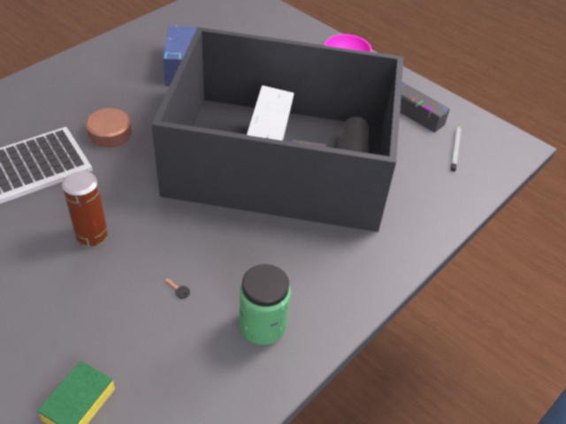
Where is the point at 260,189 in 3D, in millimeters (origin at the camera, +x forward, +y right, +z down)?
(1139, -39, -39)

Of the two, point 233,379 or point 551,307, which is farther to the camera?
point 551,307

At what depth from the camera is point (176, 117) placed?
46.41 inches

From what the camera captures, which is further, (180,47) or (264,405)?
(180,47)

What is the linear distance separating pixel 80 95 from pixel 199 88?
0.260 meters

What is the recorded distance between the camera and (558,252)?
233.3 centimetres

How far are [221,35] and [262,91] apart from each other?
13.6 centimetres

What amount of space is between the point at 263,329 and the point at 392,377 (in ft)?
3.620

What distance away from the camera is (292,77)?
4.293ft

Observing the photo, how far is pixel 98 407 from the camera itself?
0.910m

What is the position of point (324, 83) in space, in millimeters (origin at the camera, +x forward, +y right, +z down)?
(1307, 82, -256)

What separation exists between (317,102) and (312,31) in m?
0.333

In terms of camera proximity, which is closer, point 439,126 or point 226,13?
point 439,126

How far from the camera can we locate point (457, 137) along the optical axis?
4.402 ft

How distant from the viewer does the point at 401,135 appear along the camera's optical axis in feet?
4.436

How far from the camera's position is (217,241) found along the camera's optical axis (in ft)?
3.714

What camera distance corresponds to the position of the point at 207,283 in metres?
1.070
